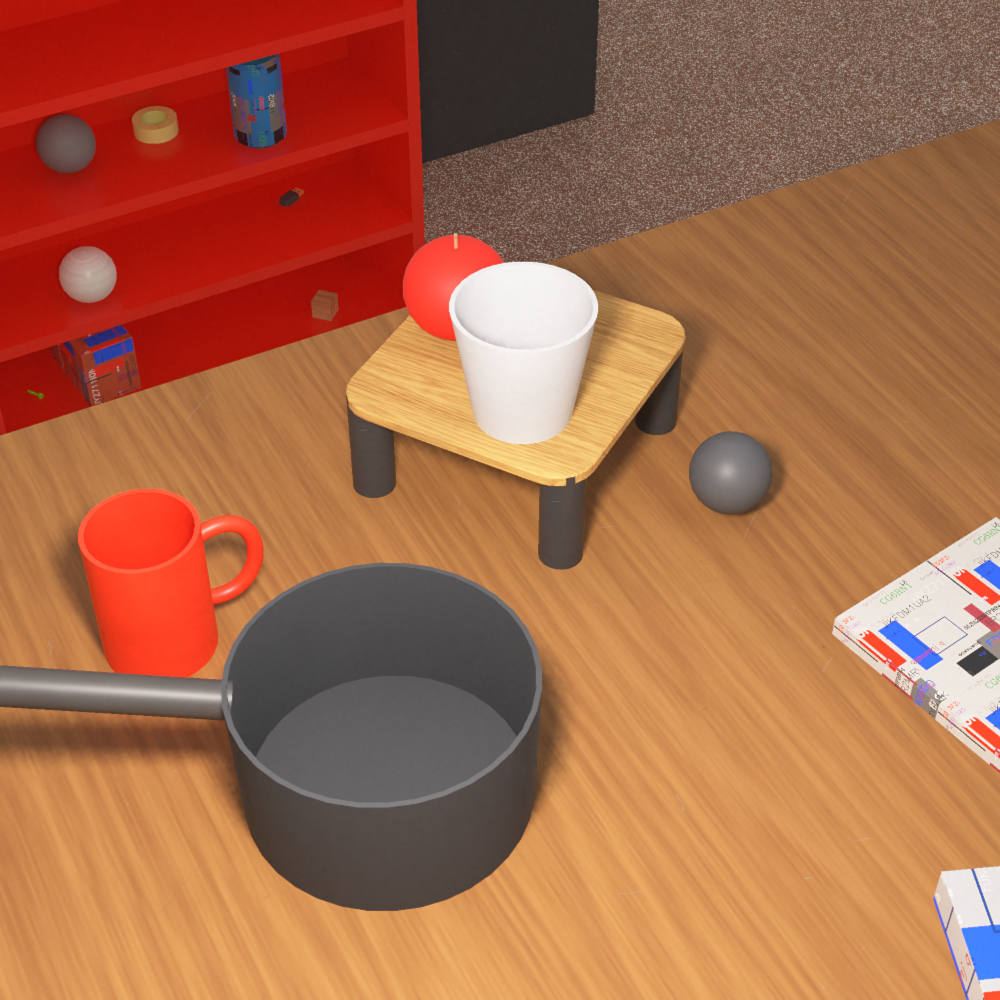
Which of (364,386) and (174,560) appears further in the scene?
(364,386)

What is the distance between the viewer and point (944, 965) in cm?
92.5

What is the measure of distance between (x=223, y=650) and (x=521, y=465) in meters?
0.214

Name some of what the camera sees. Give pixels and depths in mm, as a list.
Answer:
- cup (523, 320): 1115 mm
- pot (359, 729): 1033 mm

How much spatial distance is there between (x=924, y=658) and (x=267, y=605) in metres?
0.391

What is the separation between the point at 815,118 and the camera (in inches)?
107.62

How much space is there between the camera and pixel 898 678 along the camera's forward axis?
105.6 cm

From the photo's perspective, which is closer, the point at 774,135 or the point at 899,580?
the point at 899,580

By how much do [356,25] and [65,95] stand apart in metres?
0.344

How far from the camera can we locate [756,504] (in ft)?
3.771

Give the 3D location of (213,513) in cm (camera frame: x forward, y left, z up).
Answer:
(117.0, 18.8, -0.9)

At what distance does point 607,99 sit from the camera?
2.773 m

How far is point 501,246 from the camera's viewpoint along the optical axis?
249.1 centimetres

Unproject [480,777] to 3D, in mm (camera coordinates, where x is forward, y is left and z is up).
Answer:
(895, 10, -140)

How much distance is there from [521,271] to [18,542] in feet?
1.213

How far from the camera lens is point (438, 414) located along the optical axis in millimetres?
1118

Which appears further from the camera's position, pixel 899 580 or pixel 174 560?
pixel 899 580

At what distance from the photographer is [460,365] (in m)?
1.153
